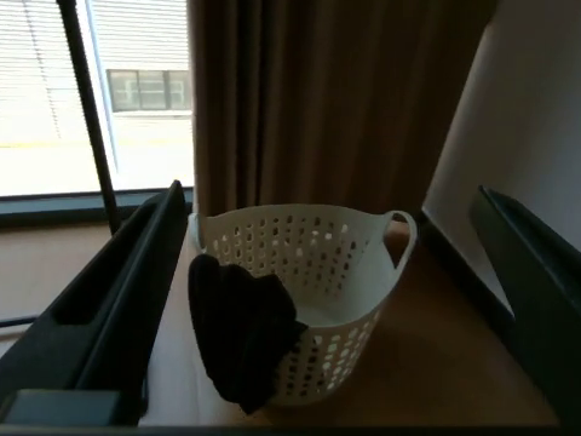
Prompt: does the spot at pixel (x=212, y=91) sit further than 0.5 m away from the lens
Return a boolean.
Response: True

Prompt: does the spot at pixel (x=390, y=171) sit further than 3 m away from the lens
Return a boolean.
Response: False

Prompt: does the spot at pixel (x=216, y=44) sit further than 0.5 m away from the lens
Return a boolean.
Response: True

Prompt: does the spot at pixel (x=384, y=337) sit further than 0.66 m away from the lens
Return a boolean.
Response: True

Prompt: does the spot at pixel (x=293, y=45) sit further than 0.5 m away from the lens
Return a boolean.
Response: True

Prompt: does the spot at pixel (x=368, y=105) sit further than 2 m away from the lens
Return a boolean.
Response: False

